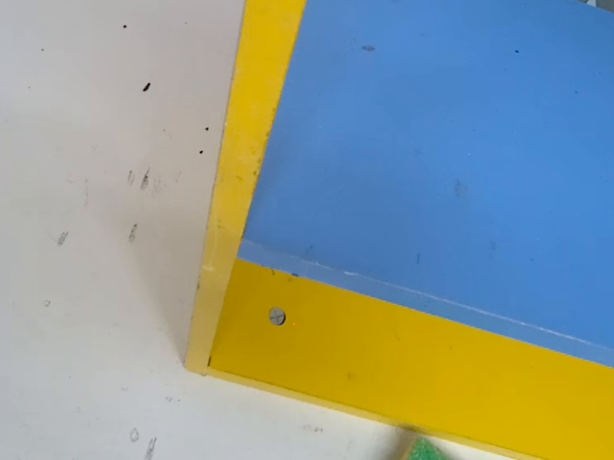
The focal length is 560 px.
1. how far away is the spot at (353,248) from the camera in this shot
Its depth is about 20.2 cm.
2. How much distance lies between the spot at (13,428) and the spot at (226,211), point to point?
The distance is about 18.2 cm.
3. I wonder if the spot at (13,428) is further away from the camera than the spot at (328,161). Answer yes or no.
Yes.
4. Distance from camera: which is greater, the spot at (318,101) or the spot at (226,211)?
The spot at (318,101) is the more distant one.
